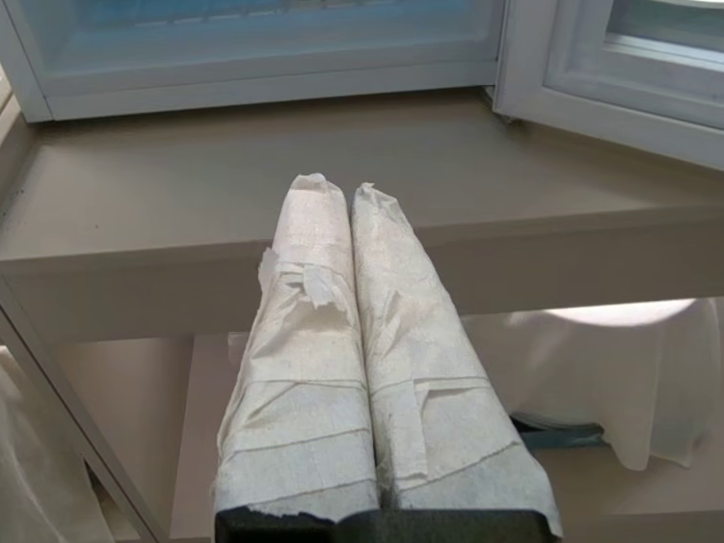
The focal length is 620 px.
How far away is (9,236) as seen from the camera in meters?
0.391

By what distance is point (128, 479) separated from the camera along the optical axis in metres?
0.638

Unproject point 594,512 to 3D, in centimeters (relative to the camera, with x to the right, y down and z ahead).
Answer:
(26.5, 27.8, 77.2)

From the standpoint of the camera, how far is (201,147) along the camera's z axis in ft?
1.472

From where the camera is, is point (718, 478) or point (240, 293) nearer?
point (240, 293)

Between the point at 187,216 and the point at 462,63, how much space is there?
0.221 meters

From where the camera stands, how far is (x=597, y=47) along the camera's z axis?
1.238 ft

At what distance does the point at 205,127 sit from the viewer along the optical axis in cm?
46.3

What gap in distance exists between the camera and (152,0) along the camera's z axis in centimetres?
50.0

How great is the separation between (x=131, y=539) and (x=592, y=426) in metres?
0.565

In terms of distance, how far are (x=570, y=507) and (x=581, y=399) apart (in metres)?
0.145

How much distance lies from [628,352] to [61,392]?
536 mm

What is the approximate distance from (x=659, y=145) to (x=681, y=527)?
0.597 m

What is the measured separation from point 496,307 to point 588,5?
19.9cm

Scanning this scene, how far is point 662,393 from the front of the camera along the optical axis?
2.327 feet

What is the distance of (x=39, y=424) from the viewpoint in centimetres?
69.5

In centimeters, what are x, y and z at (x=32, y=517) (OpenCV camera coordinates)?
(-39.1, 29.2, 71.8)

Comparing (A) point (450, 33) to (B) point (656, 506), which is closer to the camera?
(A) point (450, 33)

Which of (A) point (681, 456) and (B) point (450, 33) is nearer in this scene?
(B) point (450, 33)

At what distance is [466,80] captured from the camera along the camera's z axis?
1.510 feet

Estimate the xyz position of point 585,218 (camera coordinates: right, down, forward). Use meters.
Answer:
(0.133, -0.033, 0.396)
